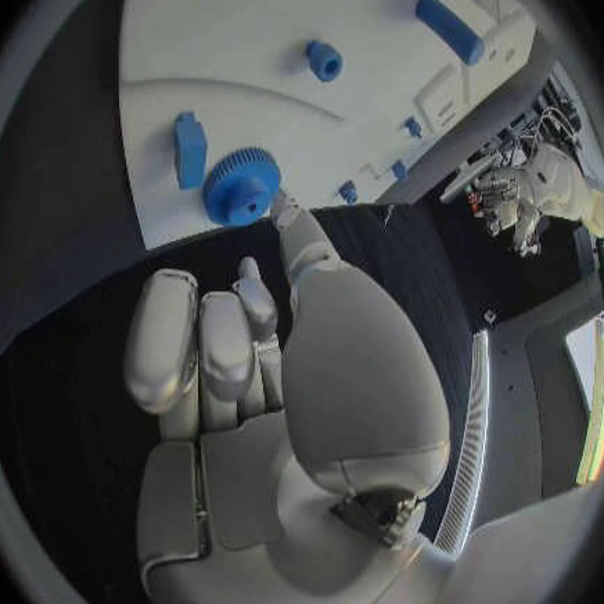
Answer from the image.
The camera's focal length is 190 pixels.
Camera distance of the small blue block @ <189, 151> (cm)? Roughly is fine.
The small blue block @ <189, 151> sits about 6 cm away.
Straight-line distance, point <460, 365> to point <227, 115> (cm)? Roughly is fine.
That's roughly 203 cm.
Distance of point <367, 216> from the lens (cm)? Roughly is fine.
Looks like 101 cm.
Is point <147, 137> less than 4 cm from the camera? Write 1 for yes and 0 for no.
0
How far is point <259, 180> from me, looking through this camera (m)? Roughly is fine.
Maybe 0.12 m.
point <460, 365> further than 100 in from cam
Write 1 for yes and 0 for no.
0
